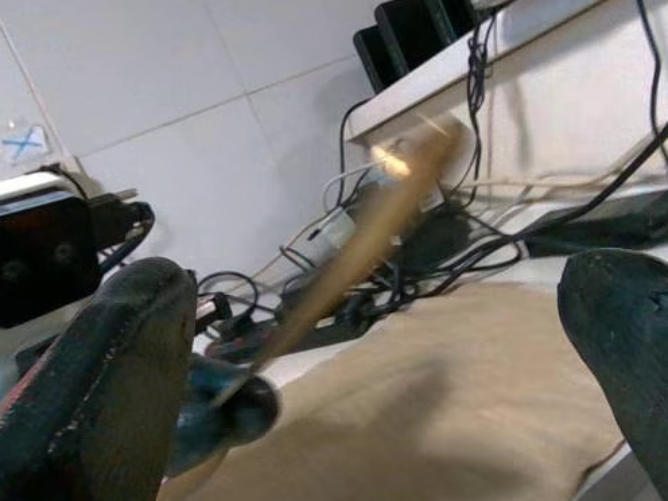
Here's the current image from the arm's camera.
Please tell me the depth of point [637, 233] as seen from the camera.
about 44.2 cm
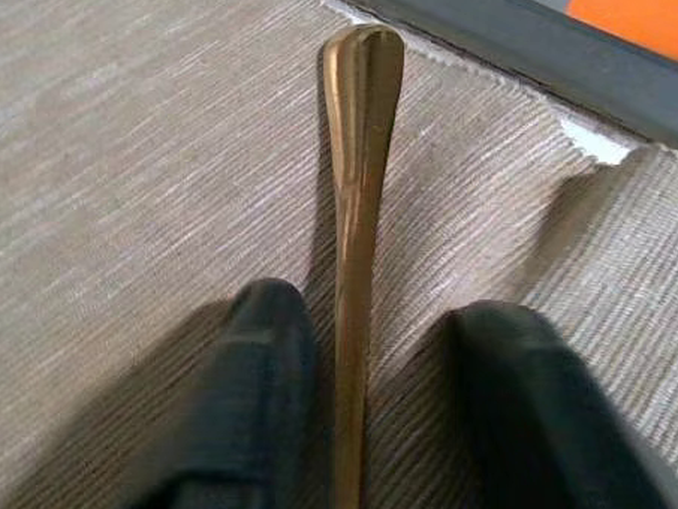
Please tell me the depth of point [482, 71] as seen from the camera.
about 14.2 cm
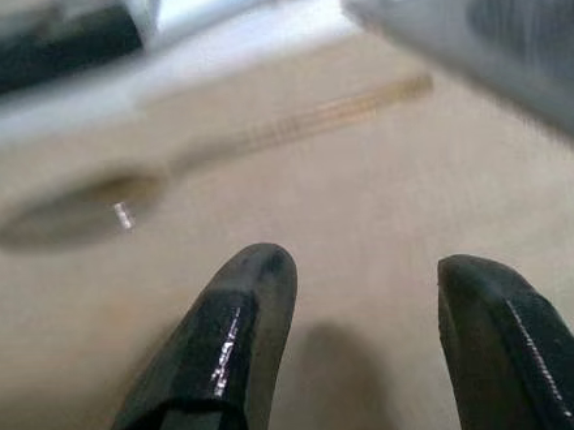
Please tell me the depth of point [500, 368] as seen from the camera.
about 6.8 cm
